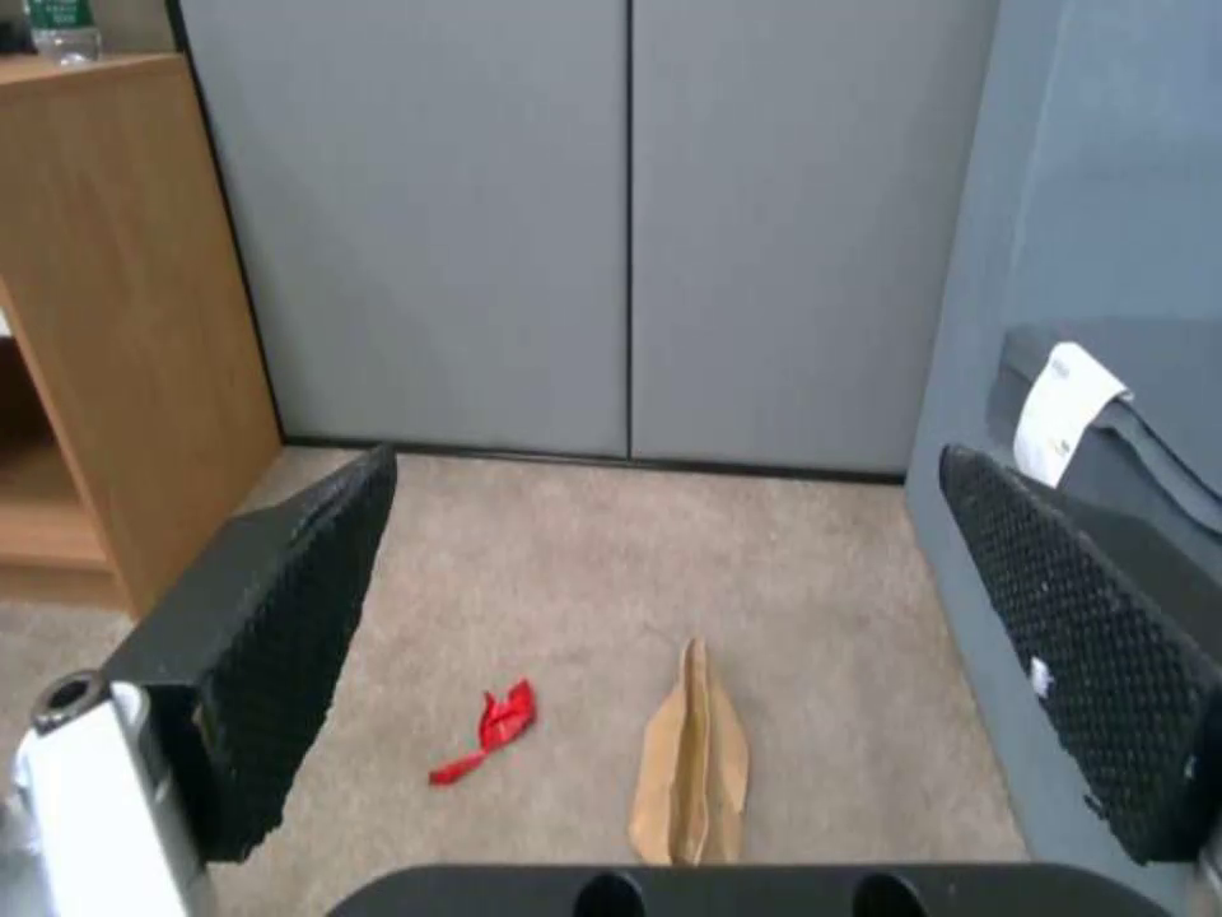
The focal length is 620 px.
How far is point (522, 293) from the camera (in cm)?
82.8
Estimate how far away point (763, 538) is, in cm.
80.3
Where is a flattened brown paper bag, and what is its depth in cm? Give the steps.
Pixel: (693, 767)
Opposite edges: (642, 748), (749, 757)
Apparent size = sqrt((749 - 642)^2 + (757 - 748)^2) = 107 px
True size: about 9.7 cm
Depth = focal length * true size / apparent size = 620 * 9.7 / 107 = 56.2 cm
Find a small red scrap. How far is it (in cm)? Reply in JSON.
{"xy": [490, 730], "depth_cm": 59.0}
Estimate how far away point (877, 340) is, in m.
0.789
